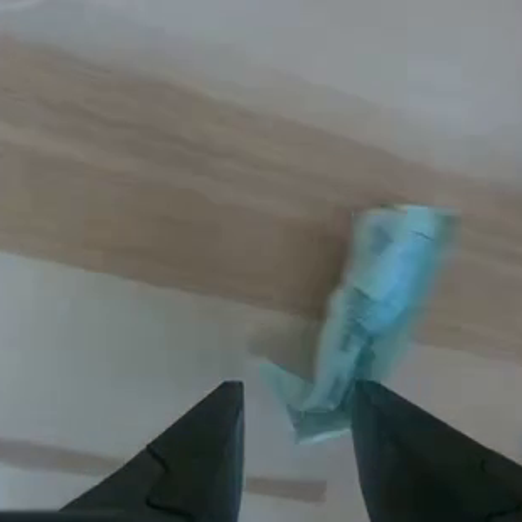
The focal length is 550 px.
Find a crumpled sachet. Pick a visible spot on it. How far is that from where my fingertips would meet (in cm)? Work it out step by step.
Where the fingertips would meet: pixel (301, 399), depth ≈ 10.9 cm
Crumpled sachet: pixel (300, 404), depth ≈ 11.7 cm
Ahead = object depth − fingertip depth = 11.7 − 10.9 = 0.8 cm
Right of the fingertips ≈ 0.1 cm
Down from the fingertips ≈ 0.3 cm
Straight-line distance = √(ahead² + right² + down²) = √(0.8² + 0.1² + 0.3²) = 0.9 cm
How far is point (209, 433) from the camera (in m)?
0.080
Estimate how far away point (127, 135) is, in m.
0.096
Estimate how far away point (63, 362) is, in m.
0.107
